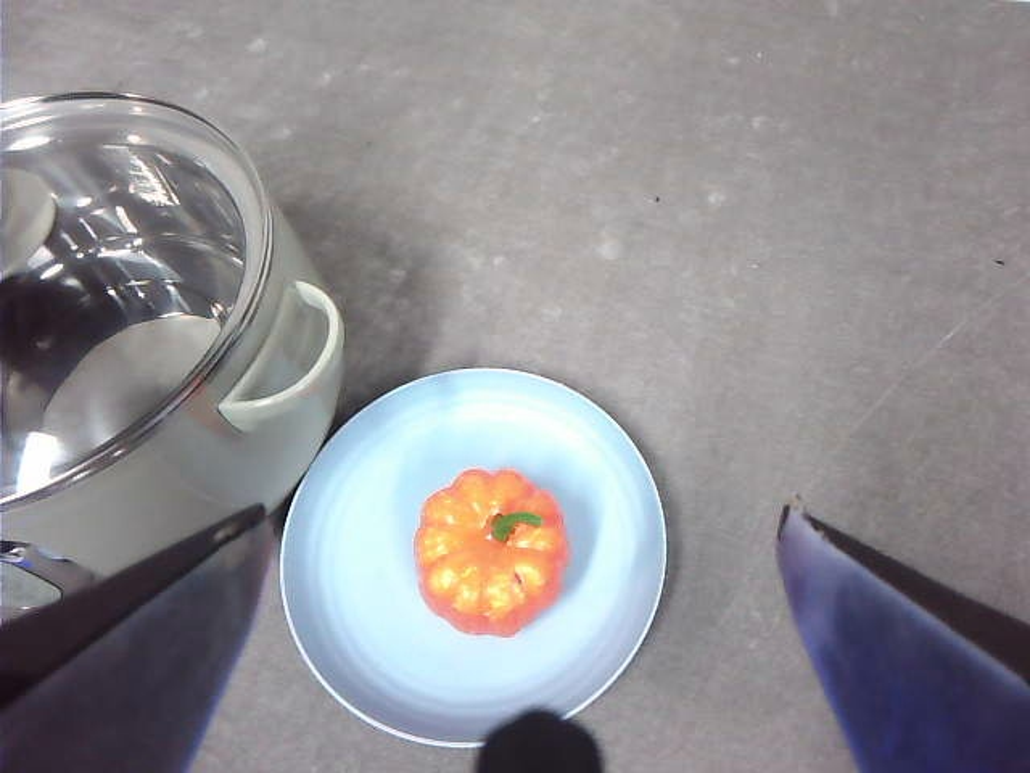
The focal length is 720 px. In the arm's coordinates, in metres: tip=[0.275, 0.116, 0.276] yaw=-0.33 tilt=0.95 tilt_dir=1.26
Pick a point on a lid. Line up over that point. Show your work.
Lid: at (134, 226)
Spot straight below the gripper: (534, 727)
Offset right in the image ≈ -0.234 m
Offset up in the image ≈ 0.258 m
Image right, in the arm's axes = (cos(yaw), sin(yaw)) = (cos(-0.33), sin(-0.33)) = (0.946, -0.324)
Image up, in the arm's axes = (-sin(yaw), cos(yaw)) = (0.324, 0.946)
Move = offset right × image right + offset up × image up = -0.234 × (0.946, -0.324) + 0.258 × (0.324, 0.946) = (-0.138, 0.320) m
Goal = tip + move = (0.275, 0.116) + (-0.138, 0.320) = (0.137, 0.436) m
Distance to move = √((-0.138)² + 0.320²) = 0.348 m
Lined up to begin with (within 0.02 m)? 0.348 ≥ 0.02, so no
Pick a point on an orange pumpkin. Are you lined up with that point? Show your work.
Orange pumpkin: at (491, 546)
Spot straight below the gripper: (534, 727)
Offset right in the image ≈ -0.020 m
Offset up in the image ≈ 0.071 m
Image right, in the arm's axes = (cos(yaw), sin(yaw)) = (cos(-0.33), sin(-0.33)) = (0.946, -0.324)
Image up, in the arm's axes = (-sin(yaw), cos(yaw)) = (0.324, 0.946)
Move = offset right × image right + offset up × image up = -0.020 × (0.946, -0.324) + 0.071 × (0.324, 0.946) = (0.004, 0.074) m
Goal = tip + move = (0.275, 0.116) + (0.004, 0.074) = (0.279, 0.190) m
Distance to move = √(0.004² + 0.074²) = 0.074 m
Lined up (within 0.02 m)? 0.074 ≥ 0.02, so no
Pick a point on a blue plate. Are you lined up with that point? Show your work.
Blue plate: at (430, 683)
Spot straight below the gripper: (534, 727)
Offset right in the image ≈ -0.052 m
Offset up in the image ≈ 0.022 m
Image right, in the arm's axes = (cos(yaw), sin(yaw)) = (cos(-0.33), sin(-0.33)) = (0.946, -0.324)
Image up, in the arm's axes = (-sin(yaw), cos(yaw)) = (0.324, 0.946)
Move = offset right × image right + offset up × image up = -0.052 × (0.946, -0.324) + 0.022 × (0.324, 0.946) = (-0.042, 0.038) m
Goal = tip + move = (0.275, 0.116) + (-0.042, 0.038) = (0.233, 0.154) m
Distance to move = √((-0.042)² + 0.038²) = 0.057 m
Lined up (within 0.02 m)? 0.057 ≥ 0.02, so no
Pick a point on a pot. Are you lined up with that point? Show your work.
Pot: at (173, 330)
Spot straight below the gripper: (534, 727)
Offset right in the image ≈ -0.232 m
Offset up in the image ≈ 0.232 m
Image right, in the arm's axes = (cos(yaw), sin(yaw)) = (cos(-0.33), sin(-0.33)) = (0.946, -0.324)
Image up, in the arm's axes = (-sin(yaw), cos(yaw)) = (0.324, 0.946)
Move = offset right × image right + offset up × image up = -0.232 × (0.946, -0.324) + 0.232 × (0.324, 0.946) = (-0.144, 0.295) m
Goal = tip + move = (0.275, 0.116) + (-0.144, 0.295) = (0.131, 0.411) m
Distance to move = √((-0.144)² + 0.295²) = 0.328 m
Lined up (within 0.02 m)? 0.328 ≥ 0.02, so no
